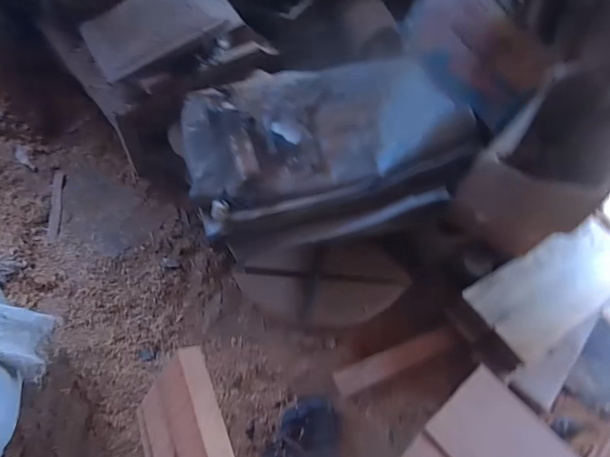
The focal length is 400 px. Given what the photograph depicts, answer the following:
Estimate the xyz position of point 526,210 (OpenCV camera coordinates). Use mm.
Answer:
(494, -39, 882)

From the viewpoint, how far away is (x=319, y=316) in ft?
3.978

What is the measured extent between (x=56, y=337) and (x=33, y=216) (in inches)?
16.90

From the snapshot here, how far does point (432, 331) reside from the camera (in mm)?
1157

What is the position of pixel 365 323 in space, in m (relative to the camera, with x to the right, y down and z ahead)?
(0.181, 0.284, 1.186)

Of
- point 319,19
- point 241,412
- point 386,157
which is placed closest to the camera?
point 386,157

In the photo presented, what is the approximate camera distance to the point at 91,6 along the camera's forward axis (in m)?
1.247

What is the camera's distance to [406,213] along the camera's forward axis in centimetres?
111.0

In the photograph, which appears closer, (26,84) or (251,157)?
(251,157)

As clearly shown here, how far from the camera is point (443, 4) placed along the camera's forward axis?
0.949m

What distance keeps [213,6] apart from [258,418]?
1.180 metres

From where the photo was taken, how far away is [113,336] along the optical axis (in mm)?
1160

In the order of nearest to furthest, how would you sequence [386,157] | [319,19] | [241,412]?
[386,157], [241,412], [319,19]

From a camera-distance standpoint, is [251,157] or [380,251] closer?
[251,157]

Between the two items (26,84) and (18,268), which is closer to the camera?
(18,268)

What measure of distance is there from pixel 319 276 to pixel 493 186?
1.803 ft

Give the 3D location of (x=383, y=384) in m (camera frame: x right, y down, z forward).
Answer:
(0.229, 0.456, 1.161)

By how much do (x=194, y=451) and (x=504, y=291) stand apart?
964mm

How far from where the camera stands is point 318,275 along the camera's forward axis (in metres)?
1.199

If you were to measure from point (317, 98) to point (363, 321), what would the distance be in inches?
26.21

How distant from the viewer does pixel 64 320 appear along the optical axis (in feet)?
3.781

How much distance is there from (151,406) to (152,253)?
2.548 ft

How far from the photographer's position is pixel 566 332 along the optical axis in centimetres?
118.0
